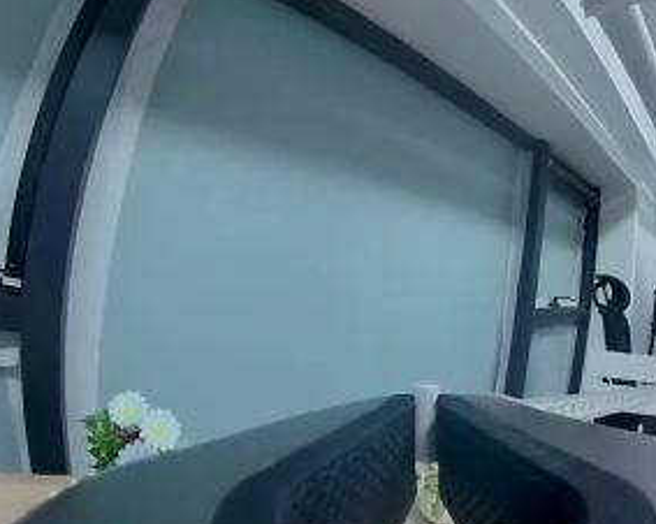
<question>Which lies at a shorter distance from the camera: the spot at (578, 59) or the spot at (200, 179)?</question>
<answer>the spot at (200, 179)</answer>
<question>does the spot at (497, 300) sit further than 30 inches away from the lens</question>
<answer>yes</answer>
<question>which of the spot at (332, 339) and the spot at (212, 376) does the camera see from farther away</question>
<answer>the spot at (332, 339)</answer>
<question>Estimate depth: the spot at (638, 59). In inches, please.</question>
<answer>about 33 inches</answer>
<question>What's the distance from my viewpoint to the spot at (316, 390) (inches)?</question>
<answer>about 40 inches</answer>
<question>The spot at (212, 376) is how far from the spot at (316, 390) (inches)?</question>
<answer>about 12 inches</answer>
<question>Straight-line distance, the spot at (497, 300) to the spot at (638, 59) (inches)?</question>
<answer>about 47 inches</answer>
